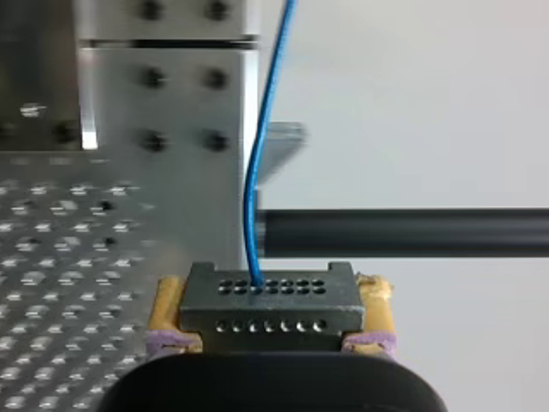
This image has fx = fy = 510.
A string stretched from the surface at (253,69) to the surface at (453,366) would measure 9.1 in.
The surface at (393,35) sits 10.9 in from the camera.
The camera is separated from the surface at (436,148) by 11.8 in.
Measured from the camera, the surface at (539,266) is 12.6 in away.
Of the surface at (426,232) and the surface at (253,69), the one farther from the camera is the surface at (426,232).
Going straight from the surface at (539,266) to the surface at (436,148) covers 4.0 in.
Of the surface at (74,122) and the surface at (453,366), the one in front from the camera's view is the surface at (74,122).
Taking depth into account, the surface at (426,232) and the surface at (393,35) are 4.4 in apart.
